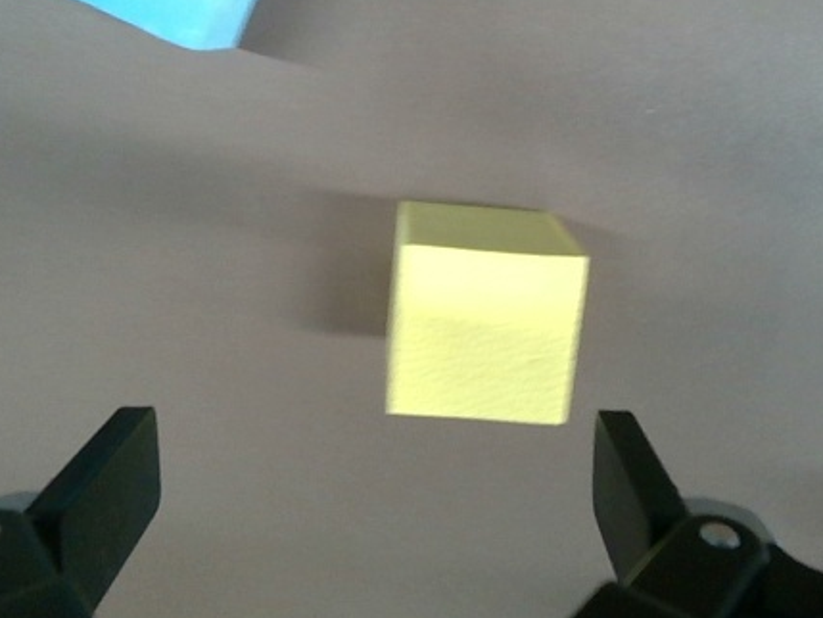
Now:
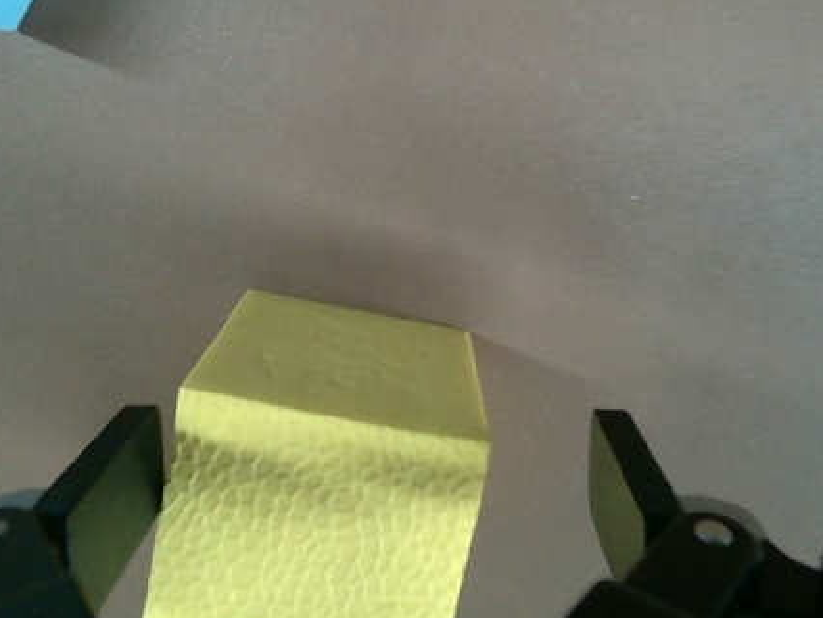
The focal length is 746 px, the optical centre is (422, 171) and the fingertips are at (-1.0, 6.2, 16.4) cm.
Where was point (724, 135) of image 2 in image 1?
[703, 64]
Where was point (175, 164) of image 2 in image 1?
[346, 122]
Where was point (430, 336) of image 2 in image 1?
[527, 215]
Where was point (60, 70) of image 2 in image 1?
[266, 68]
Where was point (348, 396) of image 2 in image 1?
[494, 242]
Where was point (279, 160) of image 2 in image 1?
[414, 112]
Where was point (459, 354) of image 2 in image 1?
[548, 222]
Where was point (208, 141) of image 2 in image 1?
[366, 104]
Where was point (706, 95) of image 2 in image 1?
[690, 38]
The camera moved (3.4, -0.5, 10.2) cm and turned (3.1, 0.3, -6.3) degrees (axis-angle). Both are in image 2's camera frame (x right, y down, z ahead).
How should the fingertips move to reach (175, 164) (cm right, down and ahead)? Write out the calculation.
Match in image 1: (346, 122)
Lens distortion: small
Corrected for the turn = (346, 122) rotated by (-3.1, -0.3, 6.3) degrees = (346, 154)
Parallax in x = 346 - 175 = 171 px
Pixels from centre = 346 - 422 = -76 px
Depth = (focal length * move right - pixels from centre * move ahead) / parallax = (746 * 3.4 - (-76) * 10.2) / 171 = (2536.4 - (-775.2)) / 171 = 3311.6 / 171 = 19.4 cm
Right of the camera = (x - centre x) * depth / focal length = (175 - 422) * 19.4 / 746 = -6.4 cm
Down from the camera = (y - centre y) * depth / focal length = (164 - 171) * 19.4 / 746 = -0.2 cm
Offset = (right, down, depth) - fingertips = (-6.4, -0.2, 19.4) - (-1.0, 6.2, 16.4) = (-5.4, -6.4, 3.0) cm
If I closed now, would that point be between the fingertips? no
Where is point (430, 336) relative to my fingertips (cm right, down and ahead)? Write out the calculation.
Match in image 1: (527, 215)
Lens distortion: small
Corrected for the turn = (527, 215) rotated by (-3.1, -0.3, 6.3) degrees = (516, 267)
Parallax in x = 516 - 430 = 86 px
Pixels from centre = 516 - 422 = 94 px
Depth = (focal length * move right - pixels from centre * move ahead) / parallax = (746 * 3.4 - 94 * 10.2) / 86 = (2536.4 - 958.8) / 86 = 1577.6 / 86 = 18.3 cm
Right of the camera = (x - centre x) * depth / focal length = (430 - 422) * 18.3 / 746 = 0.2 cm
Down from the camera = (y - centre y) * depth / focal length = (336 - 171) * 18.3 / 746 = 4.0 cm
Offset = (right, down, depth) - fingertips = (0.2, 4.0, 18.3) - (-1.0, 6.2, 16.4) = (1.2, -2.2, 1.9) cm
If I closed now, would that point be between the fingertips? no
